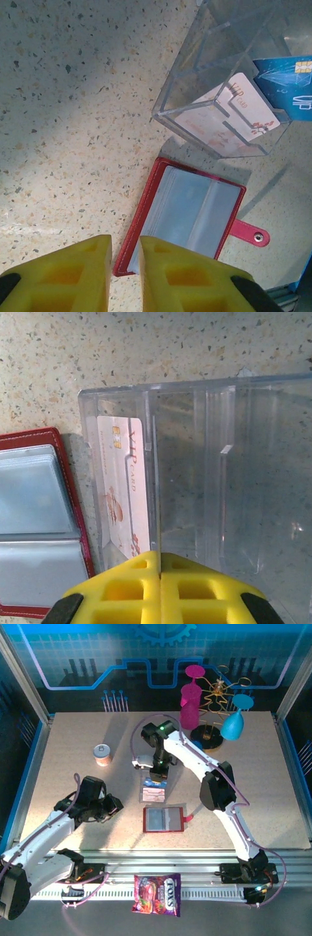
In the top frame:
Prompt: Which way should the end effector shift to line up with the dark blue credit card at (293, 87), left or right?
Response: right

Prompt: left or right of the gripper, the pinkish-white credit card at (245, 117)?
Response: right

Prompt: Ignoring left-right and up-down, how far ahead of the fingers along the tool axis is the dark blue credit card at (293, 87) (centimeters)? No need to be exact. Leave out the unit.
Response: 11

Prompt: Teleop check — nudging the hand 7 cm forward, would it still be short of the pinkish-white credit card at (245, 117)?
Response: Yes.

